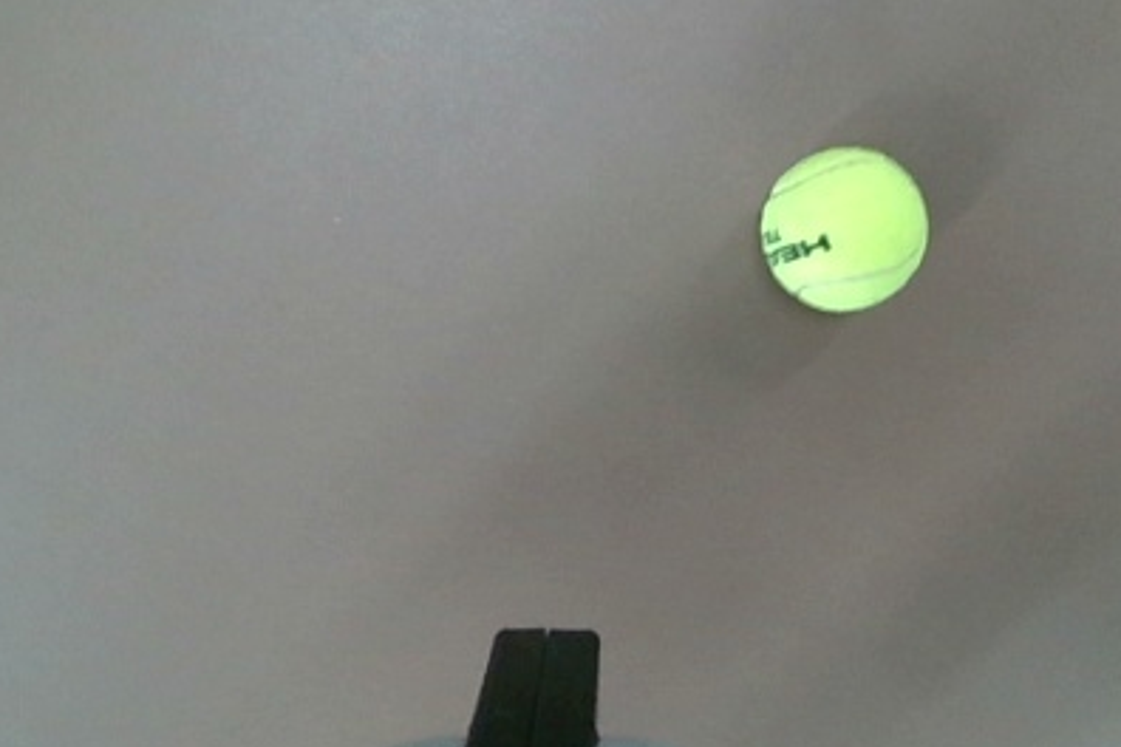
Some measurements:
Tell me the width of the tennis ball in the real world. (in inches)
Probably around 2.5 in.

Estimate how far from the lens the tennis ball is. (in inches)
Maybe 16.3 in.

